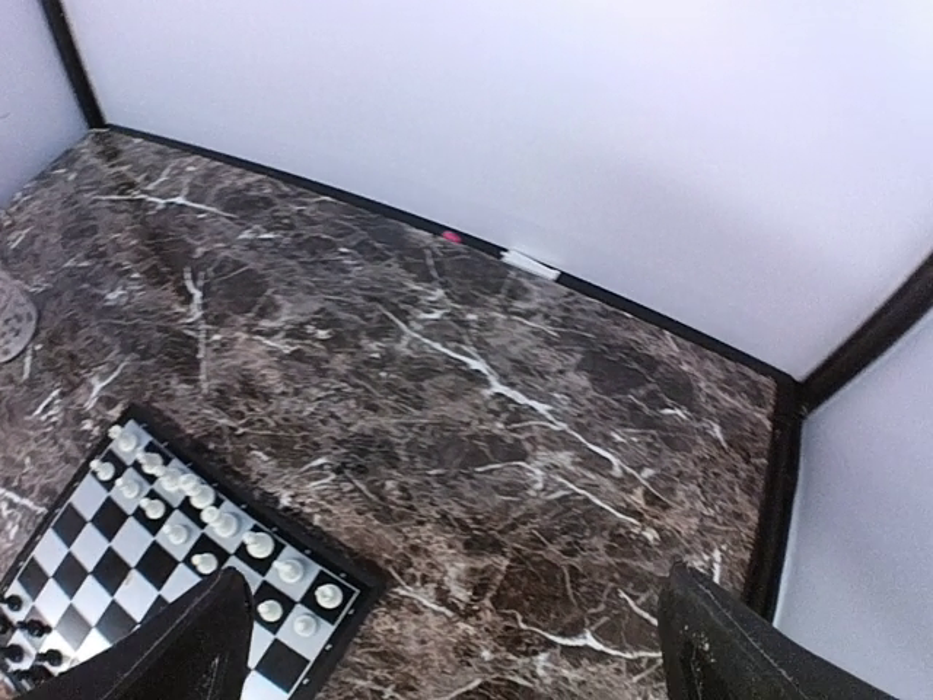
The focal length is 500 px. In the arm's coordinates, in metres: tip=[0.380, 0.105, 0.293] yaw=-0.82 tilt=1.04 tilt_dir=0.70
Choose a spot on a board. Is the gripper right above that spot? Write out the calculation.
Board: at (102, 565)
Where the gripper would land: (423, 635)
Error right in the picture ≈ -0.264 m
Error up in the picture ≈ 0.021 m
Picture right, in the arm's axes = (cos(yaw), sin(yaw)) = (cos(-0.82), sin(-0.82)) = (0.682, -0.731)
Picture up, in the arm's axes = (-sin(yaw), cos(yaw)) = (0.731, 0.682)
Move = error right × picture right + error up × picture up = -0.264 × (0.682, -0.731) + 0.021 × (0.731, 0.682) = (-0.165, 0.207) m
New position = tip + move = (0.380, 0.105) + (-0.165, 0.207) = (0.215, 0.312) m
Distance to move = √((-0.165)² + 0.207²) = 0.265 m
Lined up (within 0.02 m)? 0.265 ≥ 0.02, so no
